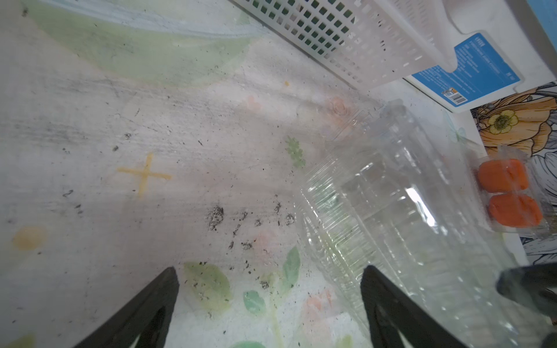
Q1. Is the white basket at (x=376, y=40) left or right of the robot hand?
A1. Right.

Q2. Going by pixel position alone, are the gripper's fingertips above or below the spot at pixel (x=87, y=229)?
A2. In the image, the gripper's fingertips are below the spot at pixel (x=87, y=229).

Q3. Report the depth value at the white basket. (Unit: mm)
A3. I'd say 212 mm.

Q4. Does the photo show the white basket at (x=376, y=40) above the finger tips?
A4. Yes.

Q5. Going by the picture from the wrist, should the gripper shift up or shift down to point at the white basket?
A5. Should be up.

